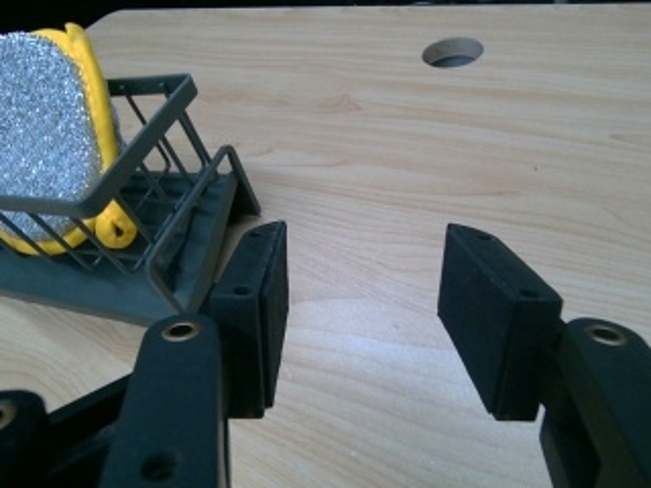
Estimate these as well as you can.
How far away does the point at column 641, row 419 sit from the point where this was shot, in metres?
Roughly 0.054 m
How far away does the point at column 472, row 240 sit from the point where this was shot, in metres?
Roughly 0.097 m
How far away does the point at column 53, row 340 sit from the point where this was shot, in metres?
Roughly 0.265 m
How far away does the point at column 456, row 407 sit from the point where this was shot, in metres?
Roughly 0.187 m
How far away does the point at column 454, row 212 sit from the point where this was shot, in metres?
Roughly 0.256 m
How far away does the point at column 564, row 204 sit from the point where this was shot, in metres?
Roughly 0.241 m
